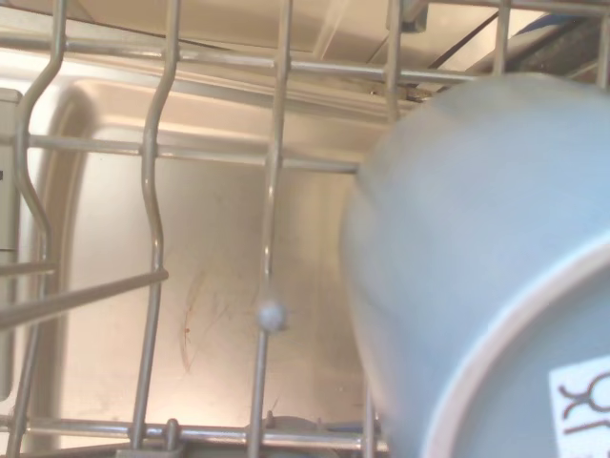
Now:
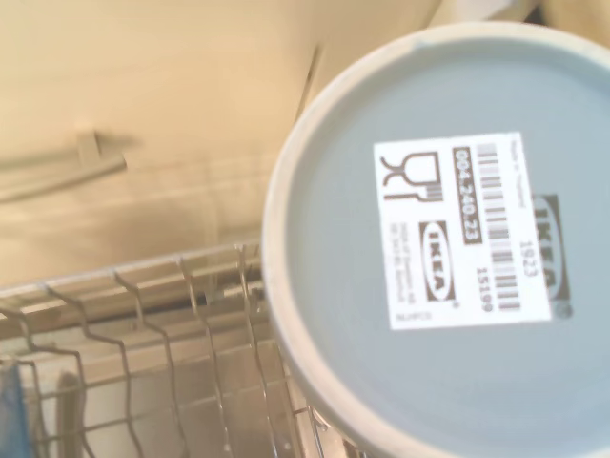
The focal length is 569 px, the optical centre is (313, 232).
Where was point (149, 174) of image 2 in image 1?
out of view
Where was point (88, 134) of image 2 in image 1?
out of view
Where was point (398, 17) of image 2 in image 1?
out of view
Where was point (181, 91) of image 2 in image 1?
out of view
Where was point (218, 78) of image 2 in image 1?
out of view
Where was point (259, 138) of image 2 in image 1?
out of view
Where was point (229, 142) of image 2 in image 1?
out of view
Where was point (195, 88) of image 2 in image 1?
out of view
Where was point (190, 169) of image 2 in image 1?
out of view
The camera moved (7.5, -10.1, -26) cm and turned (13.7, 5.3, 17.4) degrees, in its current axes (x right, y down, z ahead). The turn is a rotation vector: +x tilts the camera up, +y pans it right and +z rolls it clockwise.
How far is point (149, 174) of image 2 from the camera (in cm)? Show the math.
In image 1: out of view, so can't triangulate
Depth: about 38.0 cm
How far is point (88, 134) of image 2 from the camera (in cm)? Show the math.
In image 1: out of view, so can't triangulate
Depth: about 30.3 cm
